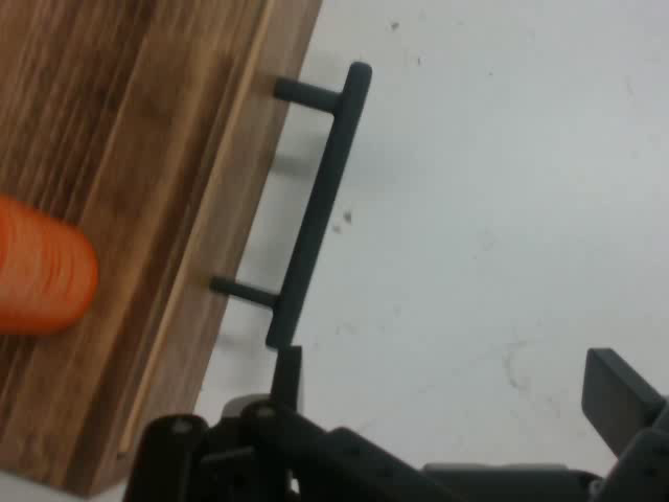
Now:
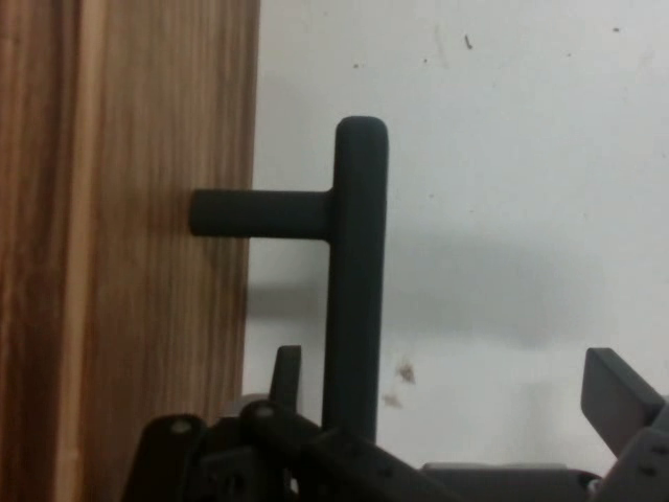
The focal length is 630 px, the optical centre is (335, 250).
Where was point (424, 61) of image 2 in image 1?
[396, 64]
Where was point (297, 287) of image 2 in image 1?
[301, 161]
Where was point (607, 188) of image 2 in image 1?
[470, 149]
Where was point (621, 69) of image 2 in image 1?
[490, 93]
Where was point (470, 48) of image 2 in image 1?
[420, 64]
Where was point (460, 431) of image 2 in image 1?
[368, 253]
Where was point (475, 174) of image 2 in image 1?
[407, 126]
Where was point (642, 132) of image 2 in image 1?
[493, 126]
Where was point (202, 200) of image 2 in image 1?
[281, 82]
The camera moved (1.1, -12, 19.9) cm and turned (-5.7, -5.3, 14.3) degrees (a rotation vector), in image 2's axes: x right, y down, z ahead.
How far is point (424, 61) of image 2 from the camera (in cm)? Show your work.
In image 1: (396, 64)
Lens distortion: small
With the camera's turn undone = (396, 64) rotated by (5.7, 5.3, -14.3) degrees = (400, -25)
Shift in y = -25 - 61 = -86 px
Pixels from centre = -25 - 250 = -275 px
Depth = (focal length · move down - pixels from centre · move ahead) / shift = (630 · (-12) - (-275) · 19.9) / (-86) = (-7560 - (-5472.5)) / (-86) = -2087.5 / (-86) = 24.3 cm
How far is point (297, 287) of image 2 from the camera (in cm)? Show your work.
In image 1: (301, 161)
Lens distortion: small
With the camera's turn undone = (301, 161) rotated by (5.7, 5.3, -14.3) degrees = (330, 101)
Shift in y = 101 - 287 = -186 px
Pixels from centre = 101 - 250 = -149 px
Depth = (focal length · move down - pixels from centre · move ahead) / shift = (630 · (-12) - (-149) · 19.9) / (-186) = (-7560 - (-2965.1)) / (-186) = -4594.9 / (-186) = 24.7 cm
